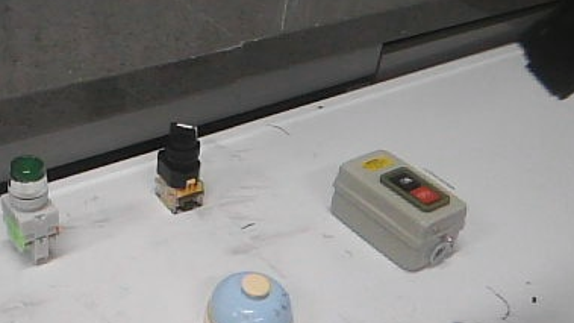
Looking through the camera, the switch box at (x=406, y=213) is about 57 centimeters away.
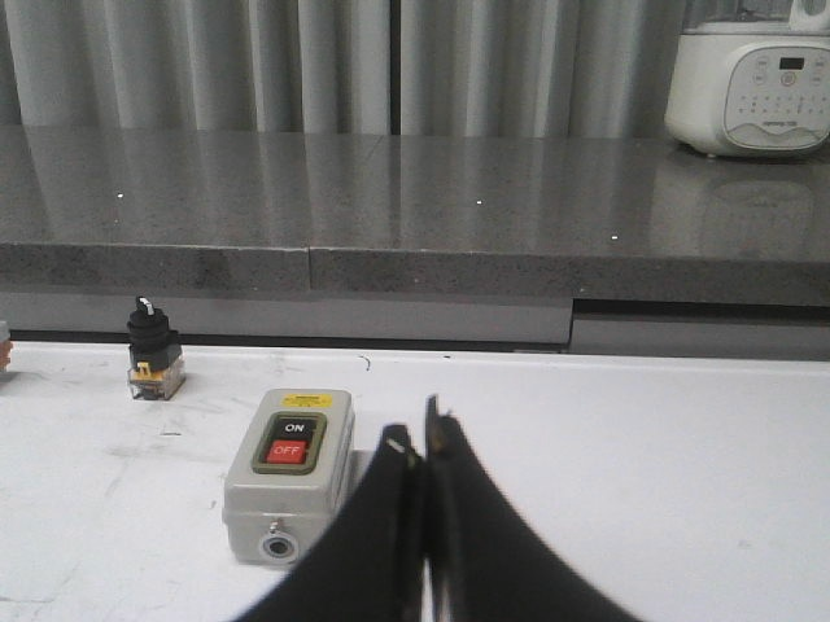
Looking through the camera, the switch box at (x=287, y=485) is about 32 centimeters away.
